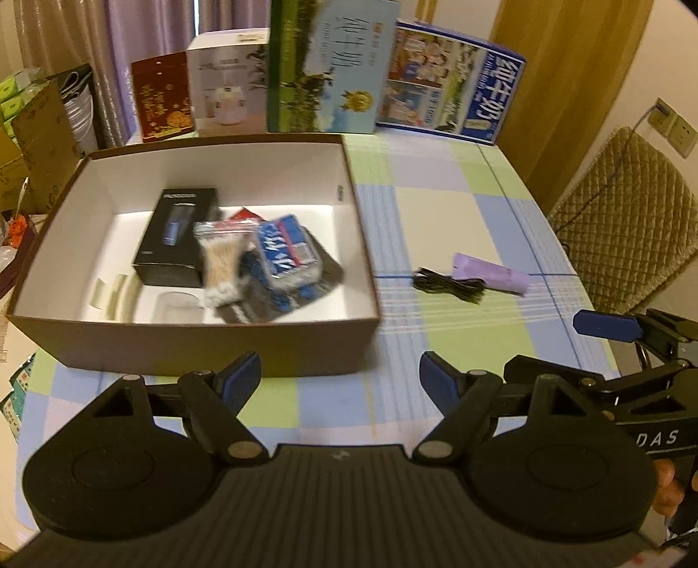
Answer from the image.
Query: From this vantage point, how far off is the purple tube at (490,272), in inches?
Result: approx. 15.5 inches
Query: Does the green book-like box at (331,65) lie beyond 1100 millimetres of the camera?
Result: no
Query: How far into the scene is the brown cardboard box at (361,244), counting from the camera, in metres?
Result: approx. 0.271 metres
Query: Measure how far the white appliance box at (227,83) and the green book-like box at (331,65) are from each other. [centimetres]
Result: approx. 17.6 centimetres
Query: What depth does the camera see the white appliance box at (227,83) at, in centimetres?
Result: approx. 45.1 centimetres
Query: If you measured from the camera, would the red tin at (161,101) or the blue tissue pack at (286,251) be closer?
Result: the blue tissue pack
